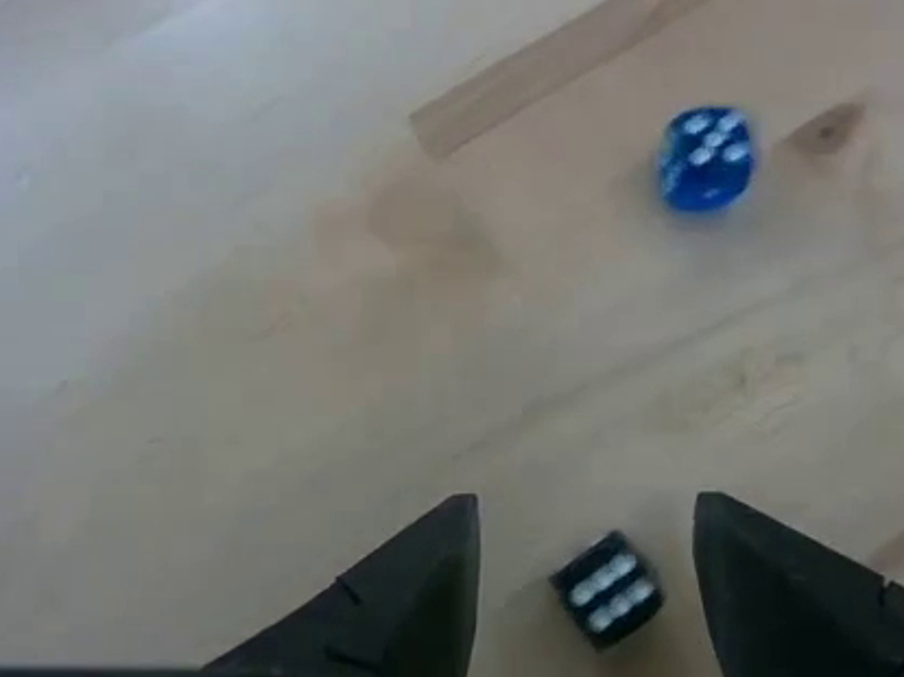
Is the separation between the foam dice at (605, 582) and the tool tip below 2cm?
yes
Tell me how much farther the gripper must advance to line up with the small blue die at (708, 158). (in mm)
31mm more.
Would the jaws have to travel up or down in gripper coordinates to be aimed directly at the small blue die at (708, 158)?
Move the gripper up.
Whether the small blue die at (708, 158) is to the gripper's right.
yes
